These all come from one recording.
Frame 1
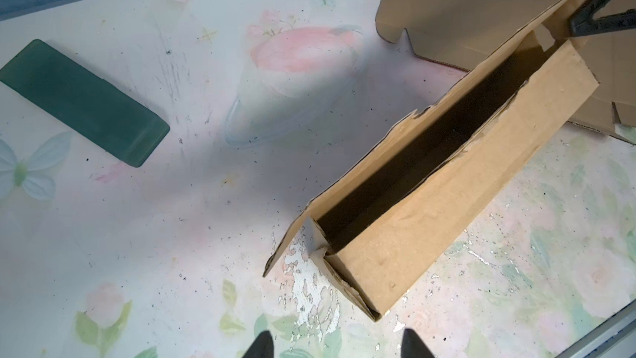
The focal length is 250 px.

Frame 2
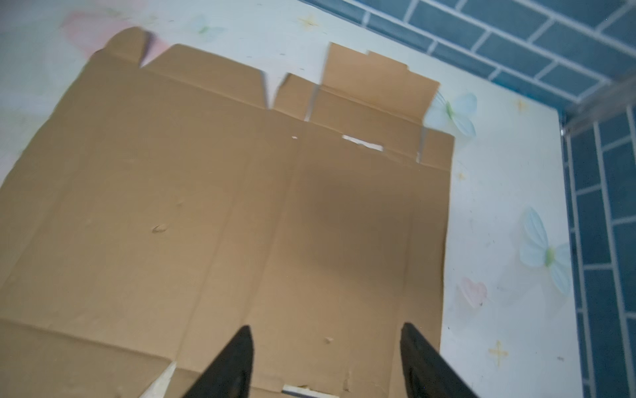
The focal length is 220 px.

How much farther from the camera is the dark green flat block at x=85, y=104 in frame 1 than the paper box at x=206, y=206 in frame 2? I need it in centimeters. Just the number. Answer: 6.2
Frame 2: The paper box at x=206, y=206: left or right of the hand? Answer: left
